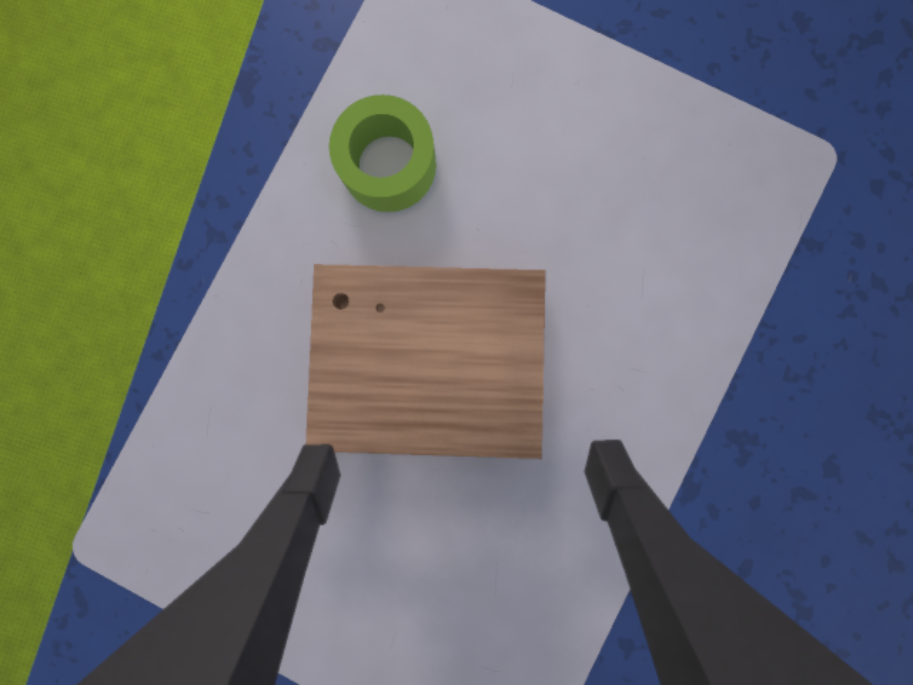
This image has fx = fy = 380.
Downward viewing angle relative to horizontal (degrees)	87
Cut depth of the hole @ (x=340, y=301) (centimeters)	1.1
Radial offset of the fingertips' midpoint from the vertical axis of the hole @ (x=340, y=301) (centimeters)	8.6
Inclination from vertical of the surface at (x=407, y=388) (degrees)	90
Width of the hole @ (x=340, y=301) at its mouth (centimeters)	0.8
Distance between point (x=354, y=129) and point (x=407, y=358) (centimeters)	11.6
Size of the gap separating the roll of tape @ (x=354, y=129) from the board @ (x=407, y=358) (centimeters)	3.3
